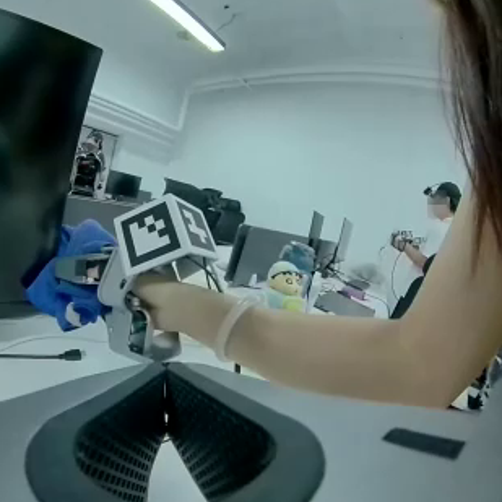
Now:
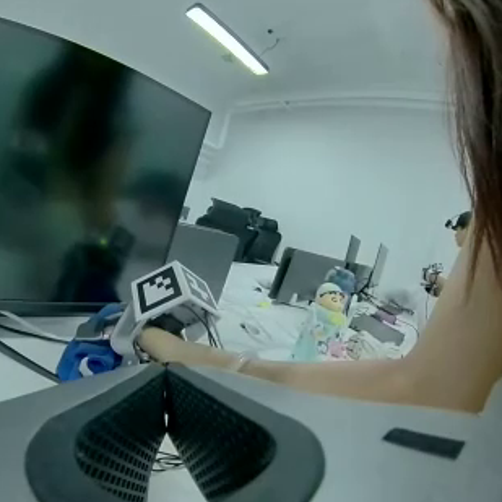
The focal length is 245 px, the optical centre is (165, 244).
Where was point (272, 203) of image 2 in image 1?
[233, 184]
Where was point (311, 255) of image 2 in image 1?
[271, 233]
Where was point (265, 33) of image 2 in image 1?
[221, 8]
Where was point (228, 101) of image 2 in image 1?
[184, 81]
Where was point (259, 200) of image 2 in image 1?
[219, 181]
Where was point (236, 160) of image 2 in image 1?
[195, 140]
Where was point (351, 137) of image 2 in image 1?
[311, 113]
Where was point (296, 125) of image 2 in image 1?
[255, 103]
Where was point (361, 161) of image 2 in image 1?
[322, 137]
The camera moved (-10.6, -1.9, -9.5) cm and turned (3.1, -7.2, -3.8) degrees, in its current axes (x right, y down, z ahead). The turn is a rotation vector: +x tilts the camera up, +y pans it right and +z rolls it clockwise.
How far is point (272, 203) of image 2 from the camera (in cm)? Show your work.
In image 1: (233, 184)
Lens distortion: too large to triangulate
Depth by eye ≈ 321.3 cm
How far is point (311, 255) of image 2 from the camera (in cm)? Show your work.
In image 1: (271, 233)
Lens distortion: too large to triangulate
Depth by eye ≈ 100.3 cm
